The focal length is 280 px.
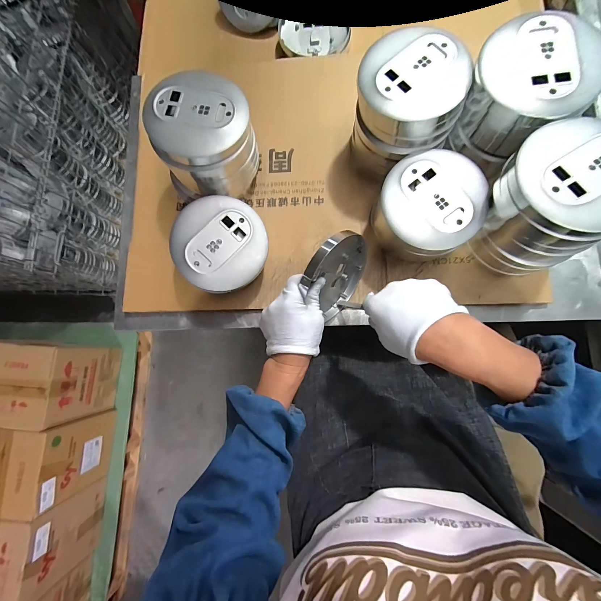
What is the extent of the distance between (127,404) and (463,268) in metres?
1.14

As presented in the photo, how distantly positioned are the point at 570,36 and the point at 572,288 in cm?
30.5

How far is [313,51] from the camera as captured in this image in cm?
53.4

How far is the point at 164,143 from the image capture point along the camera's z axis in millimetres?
365

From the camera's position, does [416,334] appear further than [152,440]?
No

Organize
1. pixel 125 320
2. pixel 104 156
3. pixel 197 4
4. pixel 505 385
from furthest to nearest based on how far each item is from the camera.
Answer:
pixel 104 156, pixel 197 4, pixel 125 320, pixel 505 385

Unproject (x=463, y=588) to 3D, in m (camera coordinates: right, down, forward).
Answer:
(0.108, 0.191, 0.188)

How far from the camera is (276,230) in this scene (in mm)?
465

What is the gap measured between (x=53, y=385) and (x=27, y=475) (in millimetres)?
228

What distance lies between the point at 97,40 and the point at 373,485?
1.51m

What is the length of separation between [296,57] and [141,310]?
529 mm

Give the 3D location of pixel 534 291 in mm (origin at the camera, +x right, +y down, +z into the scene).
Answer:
(343, -13, 415)

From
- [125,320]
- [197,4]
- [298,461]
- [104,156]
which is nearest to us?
[298,461]

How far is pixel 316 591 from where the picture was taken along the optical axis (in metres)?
0.19

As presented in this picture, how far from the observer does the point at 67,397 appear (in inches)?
32.47

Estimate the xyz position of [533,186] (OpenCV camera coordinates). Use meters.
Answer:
(0.243, -0.119, 0.297)

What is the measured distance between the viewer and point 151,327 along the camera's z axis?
0.47 m

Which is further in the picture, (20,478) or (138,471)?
(138,471)

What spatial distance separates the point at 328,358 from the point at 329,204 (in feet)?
0.88

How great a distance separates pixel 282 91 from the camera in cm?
50.5

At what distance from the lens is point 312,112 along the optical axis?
48.6 centimetres

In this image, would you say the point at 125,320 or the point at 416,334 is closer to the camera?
the point at 416,334

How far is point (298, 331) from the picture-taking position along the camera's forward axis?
33.6 centimetres
